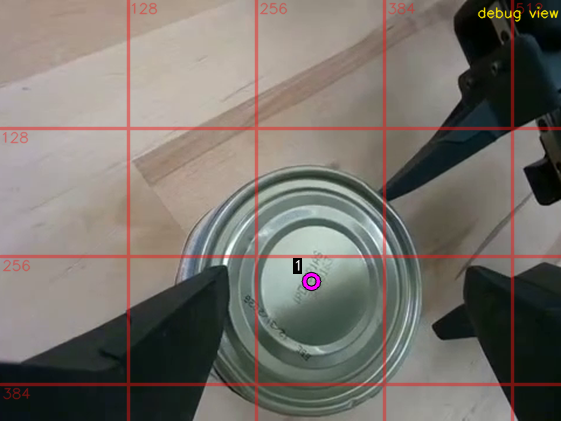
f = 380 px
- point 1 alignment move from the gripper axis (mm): left by 11; down by 7
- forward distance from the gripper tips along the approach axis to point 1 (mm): 11
